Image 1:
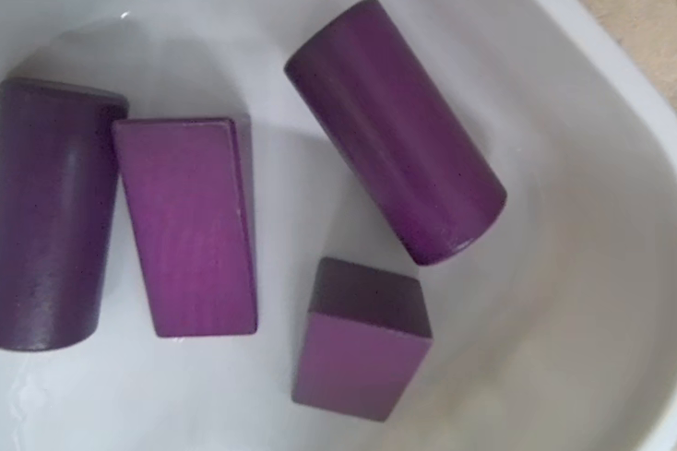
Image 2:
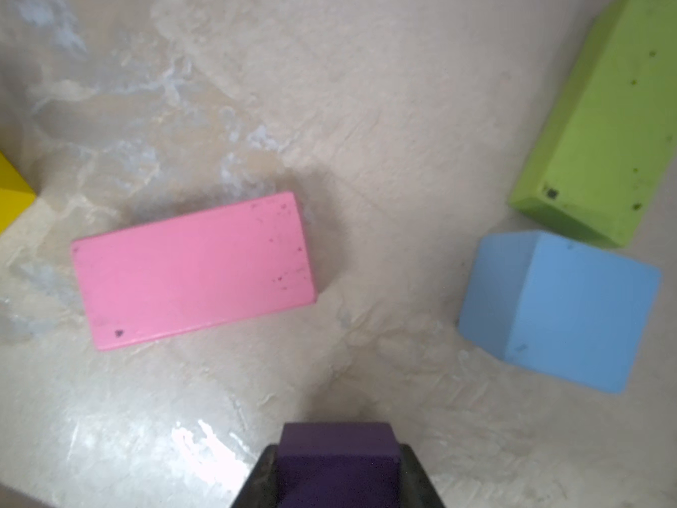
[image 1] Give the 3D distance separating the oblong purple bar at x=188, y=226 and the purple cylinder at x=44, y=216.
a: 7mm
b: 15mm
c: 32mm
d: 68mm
c: 32mm
